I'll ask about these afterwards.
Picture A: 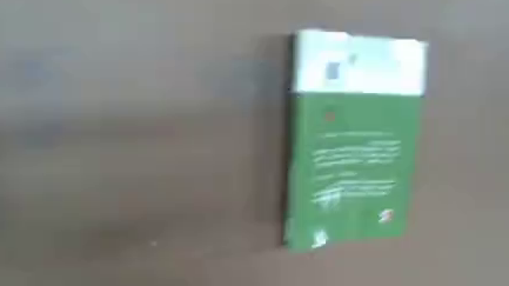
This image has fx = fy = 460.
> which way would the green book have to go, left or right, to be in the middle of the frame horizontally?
left
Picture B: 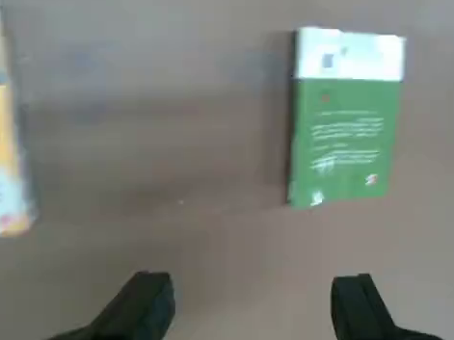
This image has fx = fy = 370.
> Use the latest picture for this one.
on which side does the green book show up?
right
